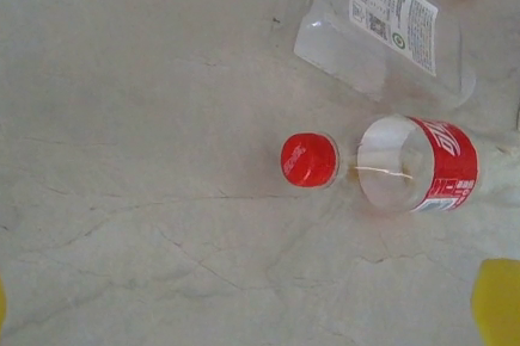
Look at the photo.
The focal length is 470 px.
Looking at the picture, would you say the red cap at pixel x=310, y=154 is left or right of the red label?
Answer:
Left.
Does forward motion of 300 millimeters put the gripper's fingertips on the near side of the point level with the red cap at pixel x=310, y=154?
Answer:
No.
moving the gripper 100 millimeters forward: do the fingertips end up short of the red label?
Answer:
Yes.
